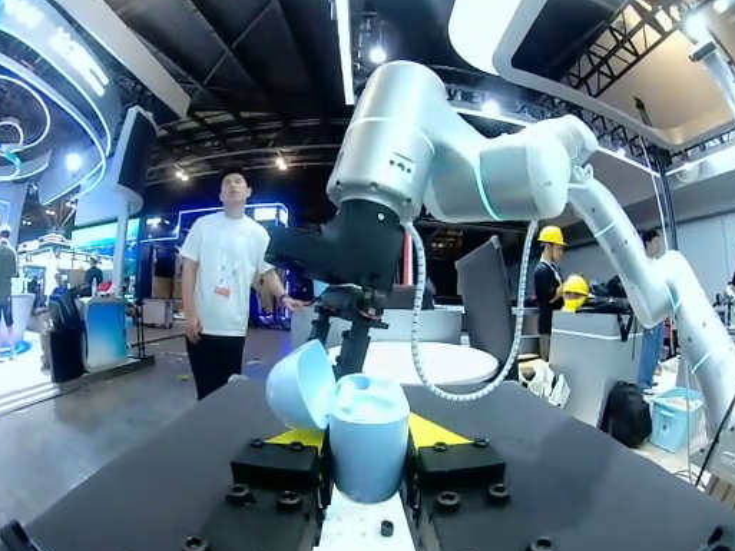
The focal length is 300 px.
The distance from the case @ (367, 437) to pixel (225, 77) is 5.250m.
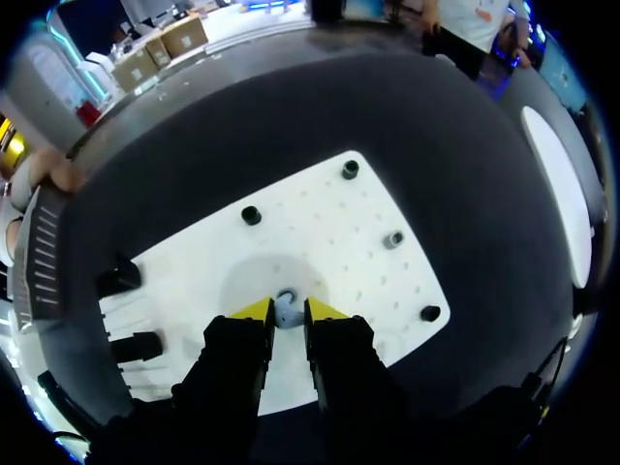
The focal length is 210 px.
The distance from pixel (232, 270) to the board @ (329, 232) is 0.071m.
